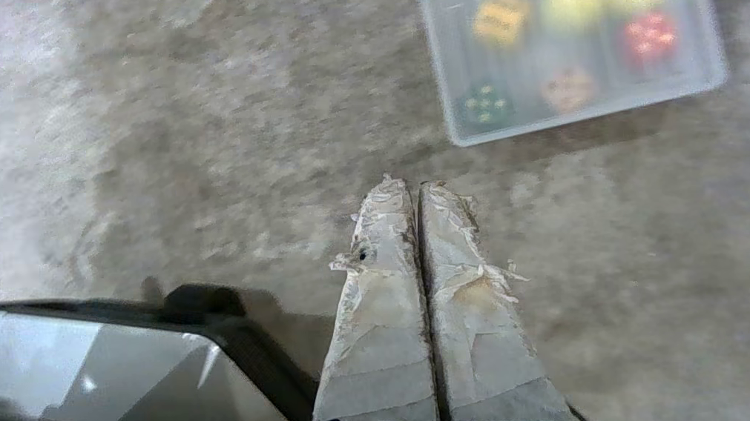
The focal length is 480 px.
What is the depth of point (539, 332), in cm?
58.4
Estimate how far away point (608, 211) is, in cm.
56.7
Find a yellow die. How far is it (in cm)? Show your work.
Pixel: (501, 19)
Edge pixels: (478, 10), (524, 27)
Apparent size = √((524 − 478)² + (27 − 10)²) = 49 px
Actual size ≈ 5.5 cm
Depth = focal length × actual size ÷ apparent size = 480 × 5.5 ÷ 49 = 53.9 cm
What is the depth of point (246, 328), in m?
0.435
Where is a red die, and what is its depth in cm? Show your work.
Pixel: (649, 30)
Edge pixels: (643, 15), (658, 60)
Apparent size = √((658 − 643)² + (60 − 15)²) = 47 px
Actual size ≈ 5.1 cm
Depth = focal length × actual size ÷ apparent size = 480 × 5.1 ÷ 47 = 52.1 cm
